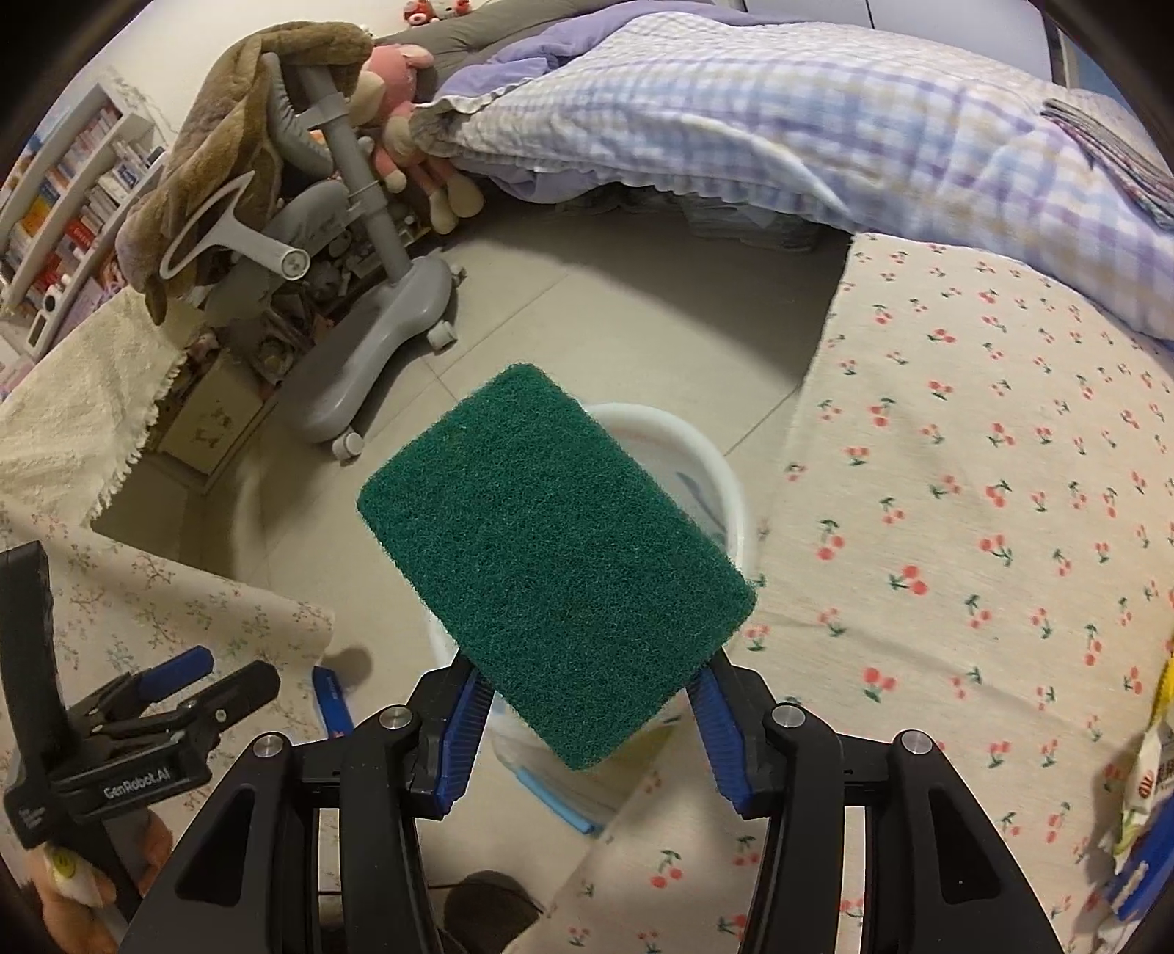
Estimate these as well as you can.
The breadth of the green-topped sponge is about two inches.
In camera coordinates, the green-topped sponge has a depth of four inches.
